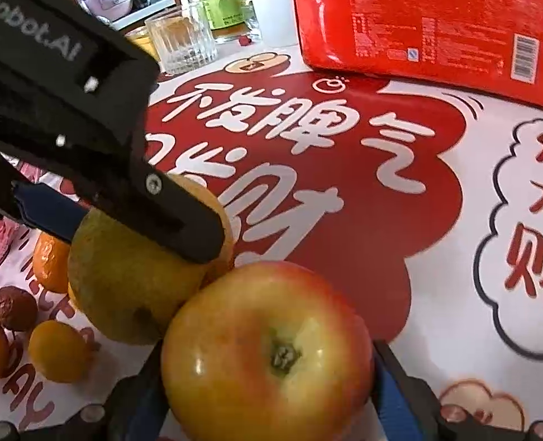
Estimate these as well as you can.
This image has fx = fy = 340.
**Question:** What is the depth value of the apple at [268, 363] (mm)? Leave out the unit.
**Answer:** 84

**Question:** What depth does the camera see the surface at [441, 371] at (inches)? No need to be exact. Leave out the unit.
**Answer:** 5

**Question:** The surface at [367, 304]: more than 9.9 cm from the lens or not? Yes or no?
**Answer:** Yes

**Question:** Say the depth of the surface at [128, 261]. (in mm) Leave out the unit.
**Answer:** 103

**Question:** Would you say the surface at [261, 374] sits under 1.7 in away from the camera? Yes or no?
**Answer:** No

